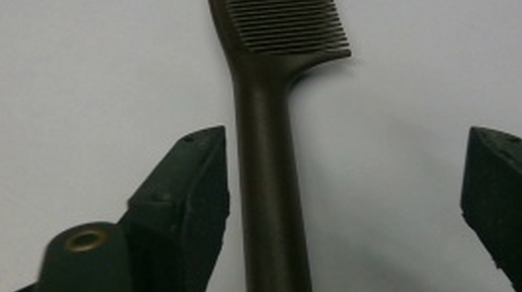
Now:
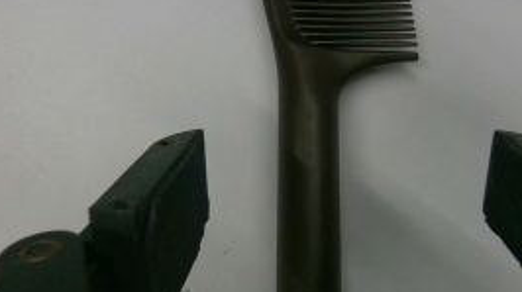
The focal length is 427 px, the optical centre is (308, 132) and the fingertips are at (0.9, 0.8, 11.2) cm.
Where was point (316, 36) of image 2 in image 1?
[261, 46]
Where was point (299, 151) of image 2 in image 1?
[257, 154]
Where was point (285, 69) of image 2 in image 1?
[237, 76]
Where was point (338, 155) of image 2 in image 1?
[293, 155]
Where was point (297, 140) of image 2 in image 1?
[254, 143]
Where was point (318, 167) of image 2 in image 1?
[275, 168]
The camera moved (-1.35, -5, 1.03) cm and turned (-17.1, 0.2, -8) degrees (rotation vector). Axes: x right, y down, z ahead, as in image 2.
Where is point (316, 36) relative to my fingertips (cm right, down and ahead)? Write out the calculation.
Match in image 1: (261, 46)
Lens distortion: small
Corrected for the turn = (261, 46) rotated by (17.1, -0.2, 8) degrees = (277, -106)
Shift in y = -106 − 36 = -142 px
Pixels from centre = -106 − 132 = -238 px
Depth = (focal length × move down − pixels from centre × move ahead) / shift = (427 × (-5) − (-238) × 1.03) / (-142) = (-2135 − (-245.14)) / (-142) = -1889.86 / (-142) = 13.3 cm
Right of the camera = (x − centre x) × depth / focal length = (316 − 308) × 13.3 / 427 = 0.2 cm
Down from the camera = (y − centre y) × depth / focal length = (36 − 132) × 13.3 / 427 = -3.0 cm
From the fingertips = (right, down, depth) − fingertips = (0.2, -3.0, 13.3) − (0.9, 0.8, 11.2) = (-0.7, -3.8, 2.1) cm
Between the fingers? no
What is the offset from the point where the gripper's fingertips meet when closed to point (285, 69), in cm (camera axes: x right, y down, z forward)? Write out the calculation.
Match in image 1: (237, 76)
Lens distortion: small
Corrected for the turn = (237, 76) rotated by (17.1, -0.2, 8) degrees = (248, -74)
Shift in y = -74 − 69 = -143 px
Pixels from centre = -74 − 132 = -206 px
Depth = (focal length × move down − pixels from centre × move ahead) / shift = (427 × (-5) − (-206) × 1.03) / (-143) = (-2135 − (-212.18)) / (-143) = -1922.82 / (-143) = 13.4 cm
Right of the camera = (x − centre x) × depth / focal length = (285 − 308) × 13.4 / 427 = -0.7 cm
Down from the camera = (y − centre y) × depth / focal length = (69 − 132) × 13.4 / 427 = -2.0 cm
From the fingertips = (right, down, depth) − fingertips = (-0.7, -2.0, 13.4) − (0.9, 0.8, 11.2) = (-1.6, -2.8, 2.2) cm
Between the fingers? no
